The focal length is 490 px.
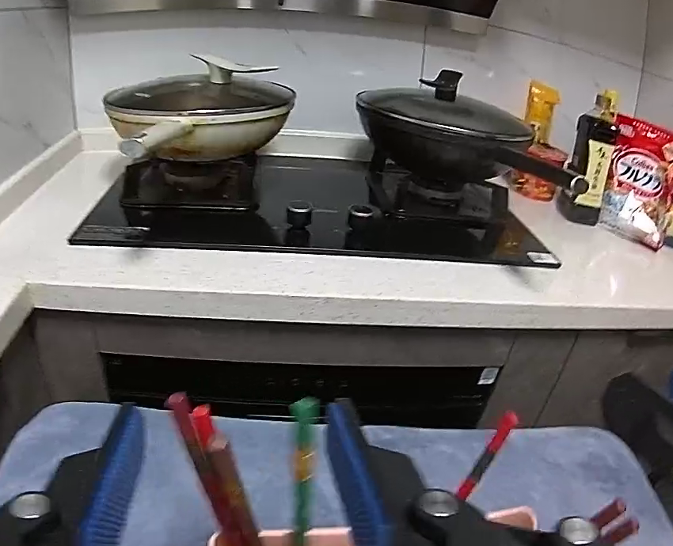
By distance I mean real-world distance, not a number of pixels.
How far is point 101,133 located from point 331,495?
0.96 meters

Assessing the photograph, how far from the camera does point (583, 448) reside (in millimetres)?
492

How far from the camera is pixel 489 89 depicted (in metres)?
1.07

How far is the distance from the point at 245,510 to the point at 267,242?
20.11 inches

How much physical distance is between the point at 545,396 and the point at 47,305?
2.540ft

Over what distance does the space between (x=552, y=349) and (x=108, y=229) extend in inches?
27.27

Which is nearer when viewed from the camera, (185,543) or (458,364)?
(185,543)

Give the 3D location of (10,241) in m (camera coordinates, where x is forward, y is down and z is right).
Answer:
(0.603, -0.050, -0.476)

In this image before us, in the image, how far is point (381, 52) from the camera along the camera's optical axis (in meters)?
1.00

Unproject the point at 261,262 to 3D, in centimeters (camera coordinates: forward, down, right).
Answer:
(63.7, -1.4, -9.8)

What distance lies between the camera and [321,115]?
1.06 meters

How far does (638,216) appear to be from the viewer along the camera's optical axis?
894 mm

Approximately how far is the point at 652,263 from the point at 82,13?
127.0 centimetres

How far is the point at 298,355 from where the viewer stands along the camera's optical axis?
64.0 centimetres

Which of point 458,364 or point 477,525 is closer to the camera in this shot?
point 477,525

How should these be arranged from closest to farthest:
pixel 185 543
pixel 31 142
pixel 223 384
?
pixel 185 543
pixel 223 384
pixel 31 142

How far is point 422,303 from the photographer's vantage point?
60.9 centimetres

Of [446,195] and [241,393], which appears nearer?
[241,393]

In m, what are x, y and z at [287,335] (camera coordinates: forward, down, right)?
(0.621, 0.081, -0.062)

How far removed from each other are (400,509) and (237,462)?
37.6 centimetres

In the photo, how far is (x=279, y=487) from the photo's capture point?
1.336 ft

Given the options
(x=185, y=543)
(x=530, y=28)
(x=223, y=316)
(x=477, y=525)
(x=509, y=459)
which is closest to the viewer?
(x=477, y=525)

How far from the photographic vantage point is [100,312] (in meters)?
0.57
